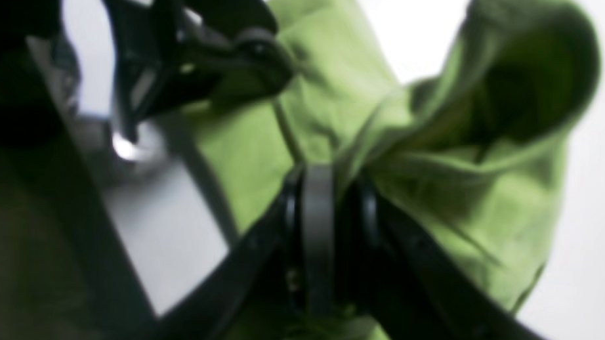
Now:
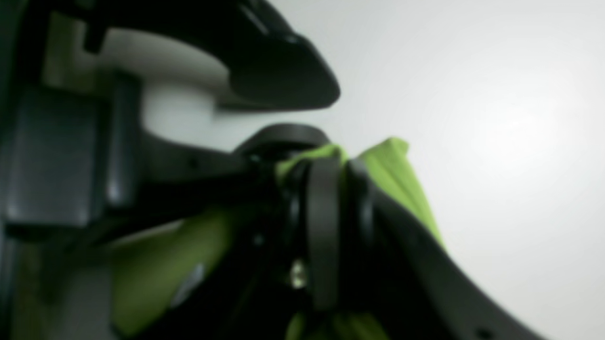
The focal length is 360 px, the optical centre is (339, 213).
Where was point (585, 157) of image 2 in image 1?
[461, 11]
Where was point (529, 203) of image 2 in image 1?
[435, 46]
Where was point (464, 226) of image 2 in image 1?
[399, 69]
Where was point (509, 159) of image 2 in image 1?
[416, 21]
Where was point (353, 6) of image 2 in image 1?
out of view
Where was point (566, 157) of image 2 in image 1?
[450, 13]
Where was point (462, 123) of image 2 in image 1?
[382, 4]
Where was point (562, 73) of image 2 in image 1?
out of view
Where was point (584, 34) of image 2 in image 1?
out of view
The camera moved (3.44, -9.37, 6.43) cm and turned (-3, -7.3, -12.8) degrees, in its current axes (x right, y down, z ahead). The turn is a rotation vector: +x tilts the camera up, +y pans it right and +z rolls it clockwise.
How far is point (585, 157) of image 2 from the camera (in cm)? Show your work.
In image 1: (461, 11)
Lens distortion: small
Without the rotation = (461, 11) rotated by (3, 7.3, 12.8) degrees = (568, 13)
Shift in y = 13 - 157 = -144 px
Pixels from centre = 13 - 213 = -200 px
Depth = (focal length * move down - pixels from centre * move ahead) / shift = (360 * (-9.37) - (-200) * 6.43) / (-144) = (-3373.2 - (-1286)) / (-144) = -2087.2 / (-144) = 14.5 cm
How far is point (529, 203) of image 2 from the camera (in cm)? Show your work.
In image 1: (435, 46)
Lens distortion: small
Without the rotation = (435, 46) rotated by (3, 7.3, 12.8) degrees = (529, 46)
Shift in y = 46 - 203 = -157 px
Pixels from centre = 46 - 213 = -167 px
Depth = (focal length * move down - pixels from centre * move ahead) / shift = (360 * (-9.37) - (-167) * 6.43) / (-157) = (-3373.2 - (-1073.81)) / (-157) = -2299.39 / (-157) = 14.6 cm
